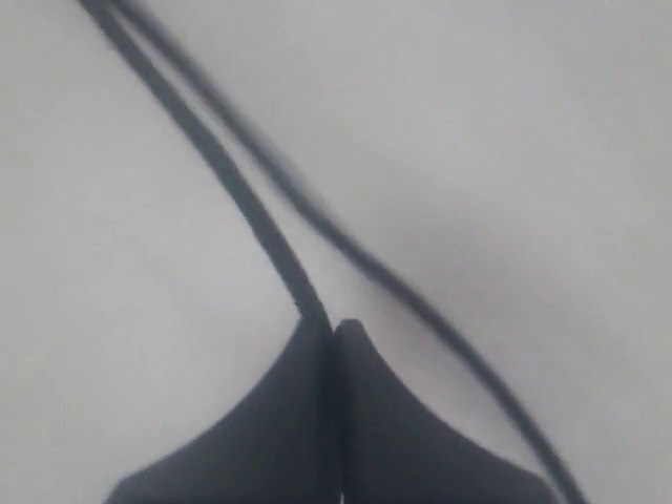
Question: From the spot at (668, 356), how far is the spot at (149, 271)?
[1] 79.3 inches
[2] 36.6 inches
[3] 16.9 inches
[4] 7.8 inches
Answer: 4

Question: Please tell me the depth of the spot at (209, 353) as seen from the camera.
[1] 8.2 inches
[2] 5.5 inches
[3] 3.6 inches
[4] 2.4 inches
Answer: 1

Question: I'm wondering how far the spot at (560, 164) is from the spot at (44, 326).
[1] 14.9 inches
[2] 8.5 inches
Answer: 2

